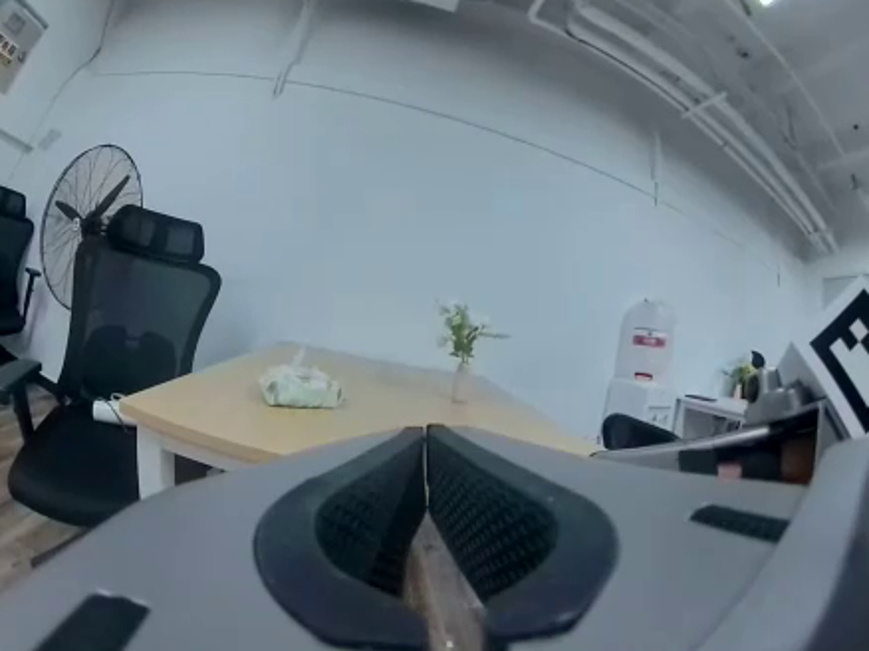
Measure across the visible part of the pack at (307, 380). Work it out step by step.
Real size ≈ 15.7 cm
Opposite edges: (260, 380), (336, 380)
Size in pixels = 336 - 260 = 76 px
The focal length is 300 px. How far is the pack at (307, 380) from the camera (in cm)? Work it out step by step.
Distance = focal length · real size / size in pixels = 300 · 15.7 / 76 = 62.0 cm
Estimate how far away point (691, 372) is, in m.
1.791
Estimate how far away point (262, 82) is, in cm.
137.5
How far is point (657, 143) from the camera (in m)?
1.871
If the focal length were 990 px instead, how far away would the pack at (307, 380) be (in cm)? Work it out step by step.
Distance = focal length · real size / size in pixels = 990 · 15.7 / 76 = 204.5 cm
